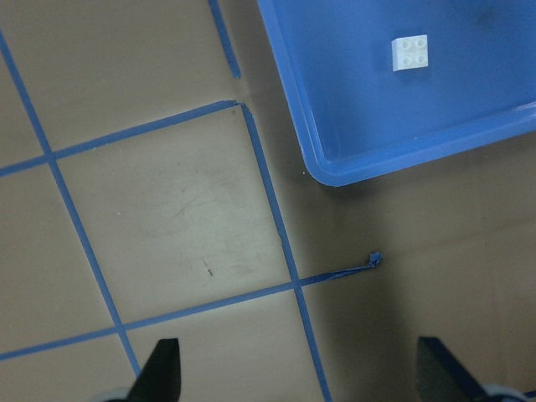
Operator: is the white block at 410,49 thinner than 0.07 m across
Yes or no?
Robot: yes
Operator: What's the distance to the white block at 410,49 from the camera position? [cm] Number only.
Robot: 41.3
